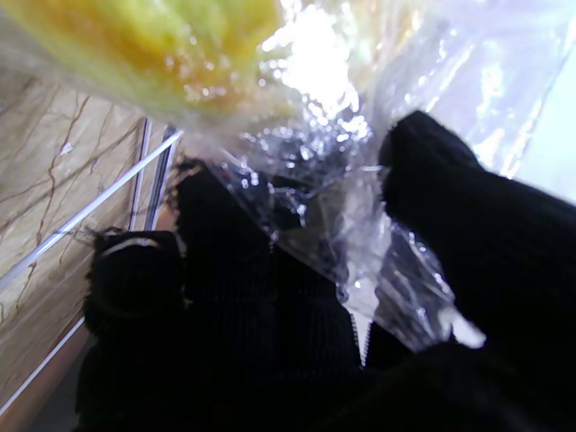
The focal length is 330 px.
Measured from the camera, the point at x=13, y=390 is 365 millimetres away.
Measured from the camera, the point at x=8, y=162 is 151 millimetres away.
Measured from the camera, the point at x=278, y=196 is 101 millimetres away.
